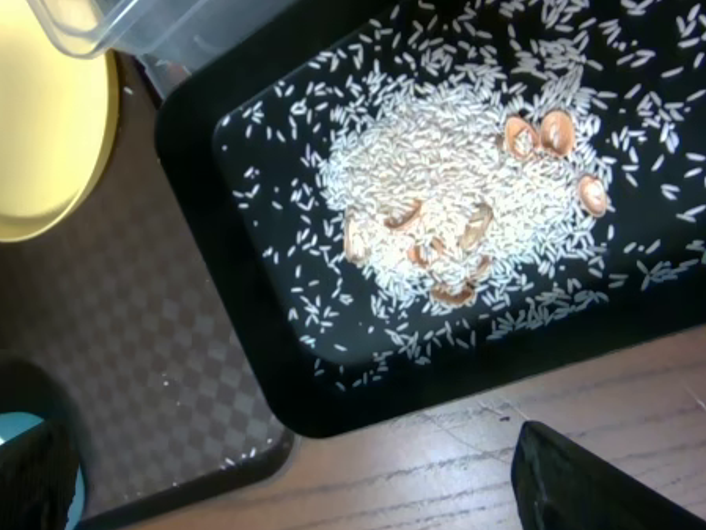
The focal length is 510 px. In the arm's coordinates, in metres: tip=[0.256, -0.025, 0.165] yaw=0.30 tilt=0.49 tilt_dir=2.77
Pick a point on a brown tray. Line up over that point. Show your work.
Brown tray: pixel (80, 310)
Where the gripper would land: (423, 306)
Offset right in the image ≈ -0.225 m
Offset up in the image ≈ -0.021 m
Image right, in the arm's axes = (cos(yaw), sin(yaw)) = (cos(0.30), sin(0.30)) = (0.955, 0.296)
Image up, in the arm's axes = (-sin(yaw), cos(yaw)) = (-0.296, 0.955)
Move = offset right × image right + offset up × image up = -0.225 × (0.955, 0.296) + (-0.021) × (-0.296, 0.955) = (-0.209, -0.087) m
Target = tip + move = (0.256, -0.025) + (-0.209, -0.087) = (0.047, -0.112) m
Distance to move = √((-0.209)² + (-0.087)²) = 0.226 m
Lined up before moving (within 0.02 m)? 0.226 ≥ 0.02, so no
